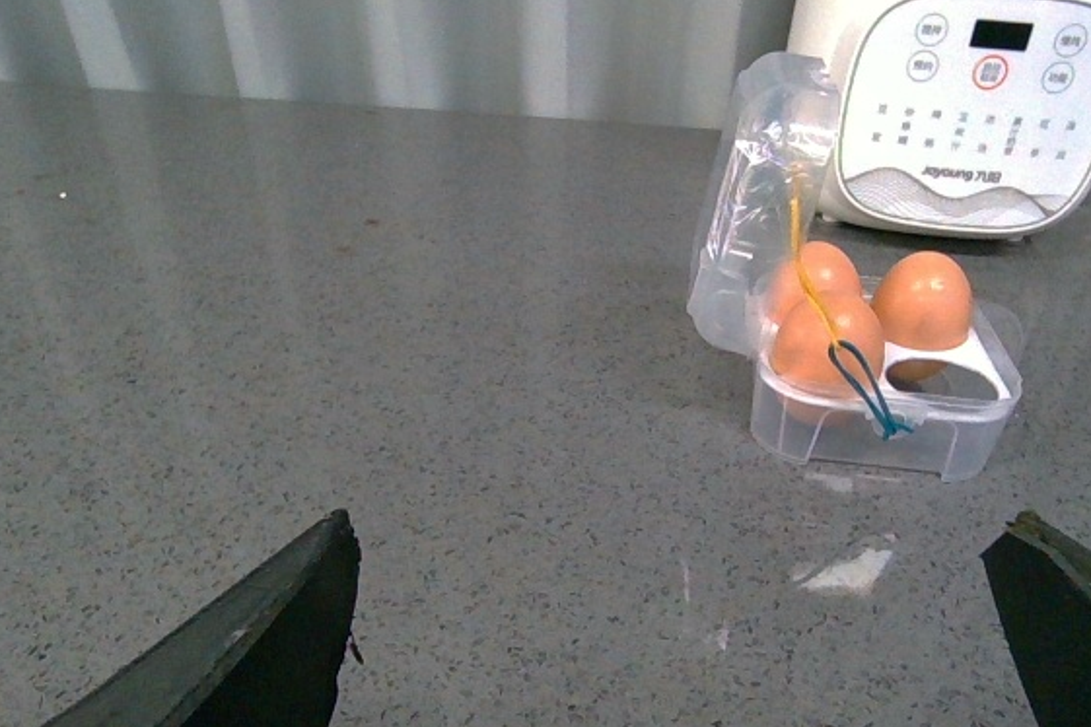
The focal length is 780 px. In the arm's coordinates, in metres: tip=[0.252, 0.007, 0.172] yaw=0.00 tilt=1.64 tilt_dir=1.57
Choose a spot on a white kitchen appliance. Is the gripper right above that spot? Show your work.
White kitchen appliance: pixel (979, 26)
Going straight down, the gripper lands: below the image
Offset right in the image ≈ 0.198 m
Offset up in the image ≈ 0.385 m
Image right, in the arm's axes = (cos(yaw), sin(yaw)) = (cos(0.00), sin(0.00)) = (1.000, 0.000)
Image up, in the arm's axes = (-sin(yaw), cos(yaw)) = (0.000, 1.000)
Move = offset right · image right + offset up · image up = 0.198 · (1.000, 0.000) + 0.385 · (0.000, 1.000) = (0.198, 0.385) m
Goal = tip + move = (0.252, 0.007) + (0.198, 0.385) = (0.450, 0.392) m
Distance to move = √(0.198² + 0.385²) = 0.433 m
Lined up (within 0.02 m)? 0.433 ≥ 0.02, so no
